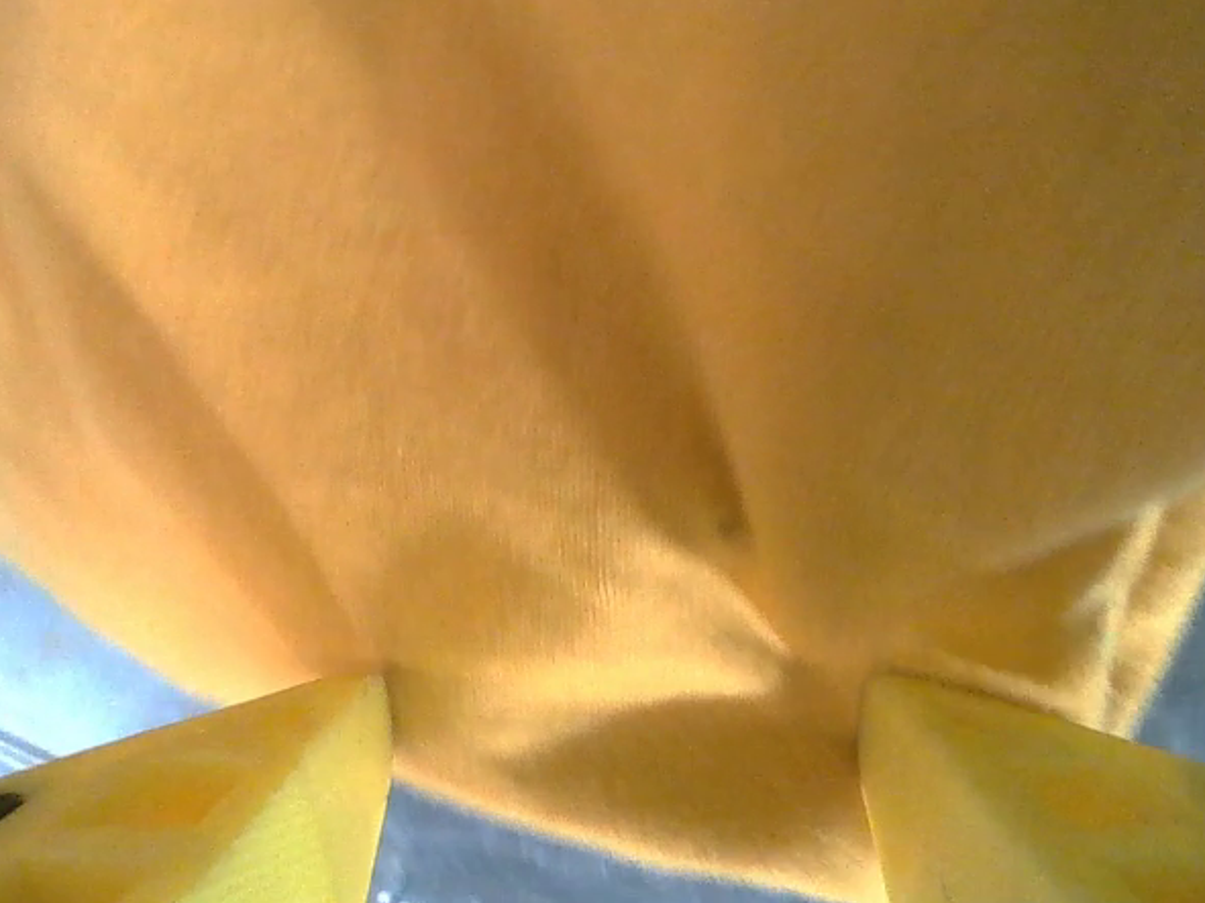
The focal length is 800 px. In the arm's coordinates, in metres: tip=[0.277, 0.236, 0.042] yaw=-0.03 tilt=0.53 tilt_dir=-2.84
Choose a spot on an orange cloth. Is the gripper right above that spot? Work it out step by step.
Orange cloth: pixel (637, 339)
Where the gripper would land: (662, 656)
Offset right in the picture ≈ -0.009 m
Offset up in the picture ≈ 0.038 m
Picture right, in the arm's axes = (cos(yaw), sin(yaw)) = (cos(-0.03), sin(-0.03)) = (1.000, -0.030)
Picture up, in the arm's axes = (-sin(yaw), cos(yaw)) = (0.030, 1.000)
Move = offset right × picture right + offset up × picture up = -0.009 × (1.000, -0.030) + 0.038 × (0.030, 1.000) = (-0.008, 0.038) m
New position = tip + move = (0.277, 0.236) + (-0.008, 0.038) = (0.269, 0.274) m
Length of the move = √((-0.008)² + 0.038²) = 0.039 m
Lined up (within 0.02 m)? 0.039 ≥ 0.02, so no
